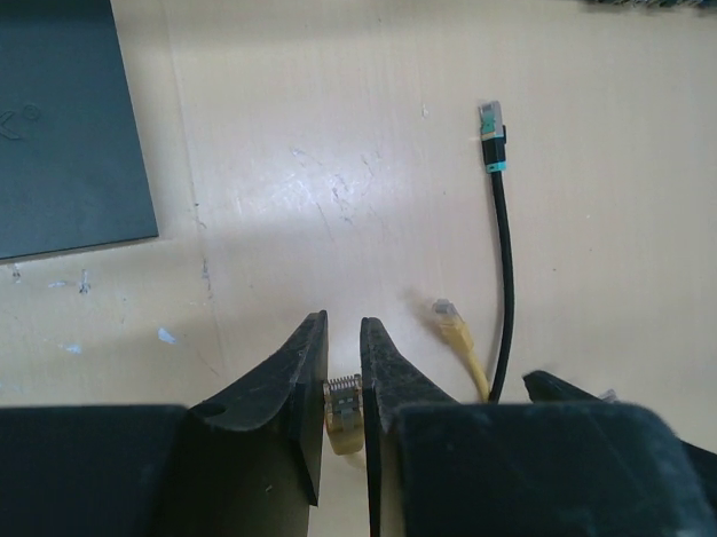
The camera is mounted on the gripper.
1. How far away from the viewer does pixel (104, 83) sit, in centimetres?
18.1
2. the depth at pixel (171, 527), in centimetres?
3.6
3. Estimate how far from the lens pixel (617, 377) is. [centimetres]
35.5
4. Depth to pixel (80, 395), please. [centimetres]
20.3
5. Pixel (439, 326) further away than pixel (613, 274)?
No
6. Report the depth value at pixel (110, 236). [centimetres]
18.5
